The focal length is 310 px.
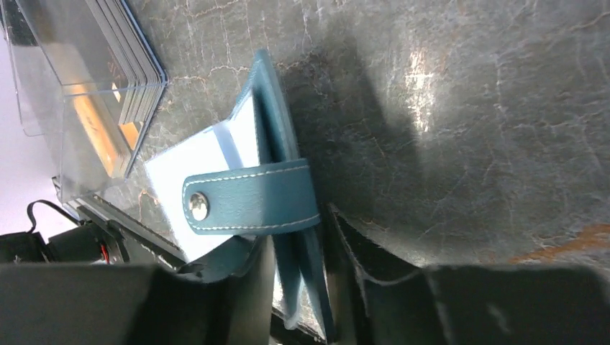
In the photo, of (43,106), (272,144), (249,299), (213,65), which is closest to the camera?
(249,299)

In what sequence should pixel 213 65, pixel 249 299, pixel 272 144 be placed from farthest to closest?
pixel 213 65 → pixel 272 144 → pixel 249 299

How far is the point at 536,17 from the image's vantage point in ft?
0.266

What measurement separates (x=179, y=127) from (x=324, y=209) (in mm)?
134

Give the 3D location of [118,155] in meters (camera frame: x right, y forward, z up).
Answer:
(-0.187, 0.311, 0.018)

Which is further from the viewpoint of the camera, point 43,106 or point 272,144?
point 43,106

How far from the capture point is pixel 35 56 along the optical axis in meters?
0.448

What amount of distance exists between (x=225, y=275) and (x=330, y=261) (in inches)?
2.12

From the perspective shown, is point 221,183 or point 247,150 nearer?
point 221,183

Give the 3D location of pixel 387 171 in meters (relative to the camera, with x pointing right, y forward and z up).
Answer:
(0.034, 0.125, 0.001)

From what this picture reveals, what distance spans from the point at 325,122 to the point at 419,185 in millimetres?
48

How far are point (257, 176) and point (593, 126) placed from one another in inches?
3.70

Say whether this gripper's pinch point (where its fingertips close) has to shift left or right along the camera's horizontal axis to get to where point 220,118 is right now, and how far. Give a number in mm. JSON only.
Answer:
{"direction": "left", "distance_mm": 49}

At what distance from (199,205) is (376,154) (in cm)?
7.1

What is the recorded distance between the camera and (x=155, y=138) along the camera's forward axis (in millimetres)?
261

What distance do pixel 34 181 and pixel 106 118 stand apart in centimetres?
57.1

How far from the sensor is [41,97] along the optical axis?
510 mm

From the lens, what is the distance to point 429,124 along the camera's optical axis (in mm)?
108

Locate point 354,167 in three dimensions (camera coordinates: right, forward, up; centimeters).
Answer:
(2.2, 13.5, 0.3)

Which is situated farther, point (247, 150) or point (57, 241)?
point (57, 241)

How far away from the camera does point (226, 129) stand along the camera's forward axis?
0.486 feet

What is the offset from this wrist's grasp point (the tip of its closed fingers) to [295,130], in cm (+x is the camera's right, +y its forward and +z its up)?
(-0.3, 0.2, 3.8)

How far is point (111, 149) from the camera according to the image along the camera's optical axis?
1.009 feet

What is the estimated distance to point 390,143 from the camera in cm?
12.0

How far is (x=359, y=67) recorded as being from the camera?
0.119 m

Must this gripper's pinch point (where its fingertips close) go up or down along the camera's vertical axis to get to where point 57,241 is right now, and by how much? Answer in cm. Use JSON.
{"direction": "down", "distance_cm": 8.3}

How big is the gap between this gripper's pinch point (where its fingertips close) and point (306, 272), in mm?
33
